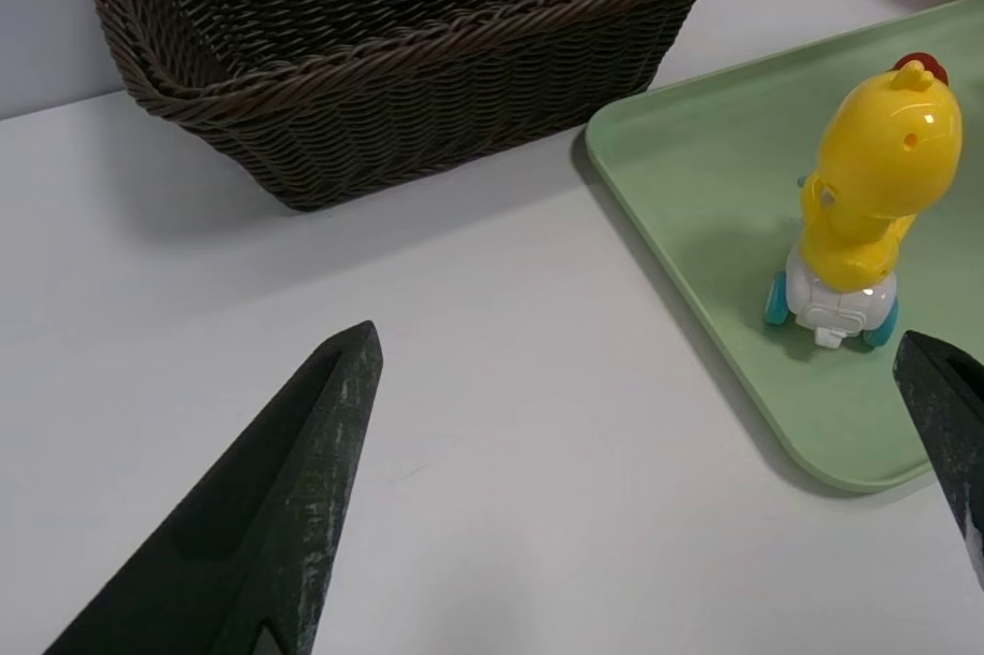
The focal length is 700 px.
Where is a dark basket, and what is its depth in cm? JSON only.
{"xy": [351, 82], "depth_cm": 29.3}
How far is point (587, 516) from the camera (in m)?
0.285
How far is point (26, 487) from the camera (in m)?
0.295
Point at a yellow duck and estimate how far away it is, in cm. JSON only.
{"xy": [891, 136], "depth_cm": 24.3}
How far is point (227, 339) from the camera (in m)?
0.336
